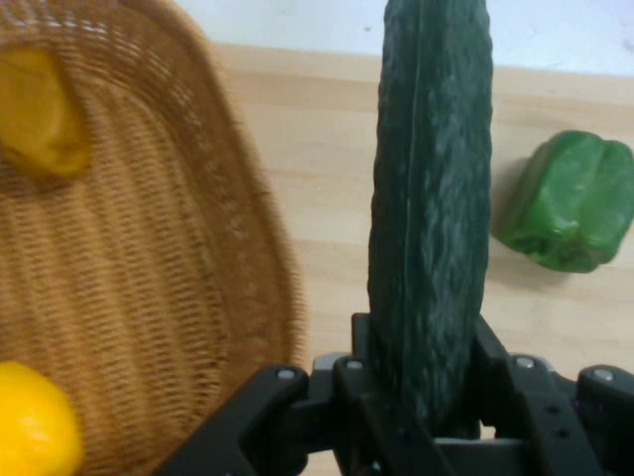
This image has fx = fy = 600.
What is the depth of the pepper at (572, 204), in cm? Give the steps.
Physical span ≈ 8.6 cm
Edges: (542, 266), (605, 140)
Span in the image = √((605 − 542)² + (266 − 140)²) = 141 px
Distance = focal length × physical span ÷ span in the image = 600 × 8.6 ÷ 141 = 36.6 cm
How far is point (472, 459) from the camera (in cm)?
10.8
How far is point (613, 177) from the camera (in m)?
0.360
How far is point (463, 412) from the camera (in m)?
0.145
